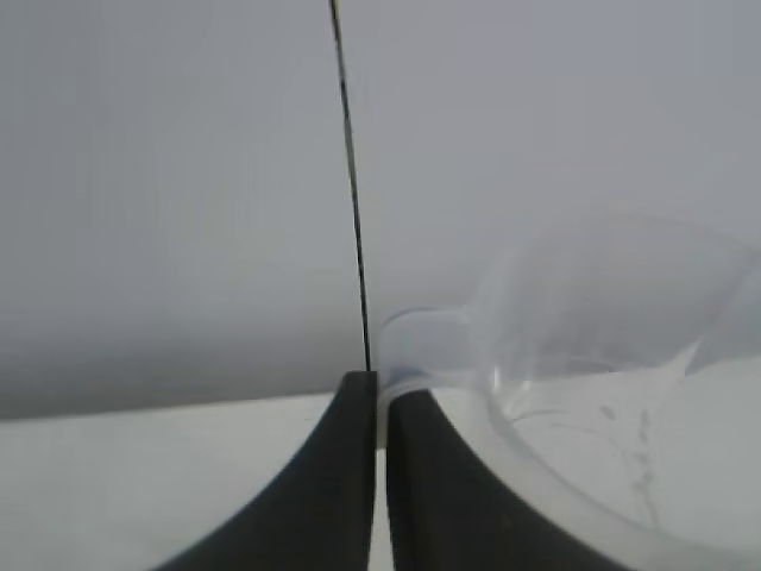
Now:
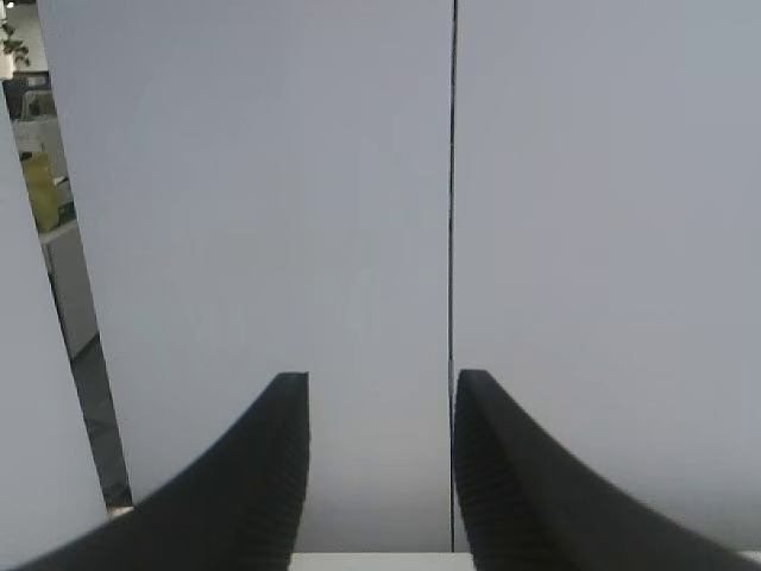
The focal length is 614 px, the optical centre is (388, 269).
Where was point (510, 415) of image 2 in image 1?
on the gripper
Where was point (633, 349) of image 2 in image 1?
[592, 81]
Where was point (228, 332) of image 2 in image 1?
out of view
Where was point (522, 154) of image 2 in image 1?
out of view
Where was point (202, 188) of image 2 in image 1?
out of view
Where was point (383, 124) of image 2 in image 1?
out of view
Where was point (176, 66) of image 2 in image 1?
out of view
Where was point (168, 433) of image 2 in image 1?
out of view
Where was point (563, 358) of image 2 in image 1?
[490, 108]
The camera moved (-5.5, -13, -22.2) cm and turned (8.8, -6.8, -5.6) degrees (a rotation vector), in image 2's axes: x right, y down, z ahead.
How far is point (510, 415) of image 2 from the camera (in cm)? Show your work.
Match in image 1: it moves with the camera, so can't triangulate
Estimated depth ≈ 9.9 cm
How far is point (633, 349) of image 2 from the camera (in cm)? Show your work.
Match in image 1: (592, 81)
Lens distortion: small
With the camera's turn undone = (592, 81) rotated by (-8.8, 6.8, 5.6) degrees = (682, 198)
Disparity in y = 198 - 349 = -151 px
Pixels from centre = 198 - 269 = -71 px
Depth = (focal length · move down - pixels from centre · move ahead) / disparity = (614 · (-13) - (-71) · (-22.2)) / (-151) = (-7982 - 1576.2) / (-151) = -9558.2 / (-151) = 63.3 cm
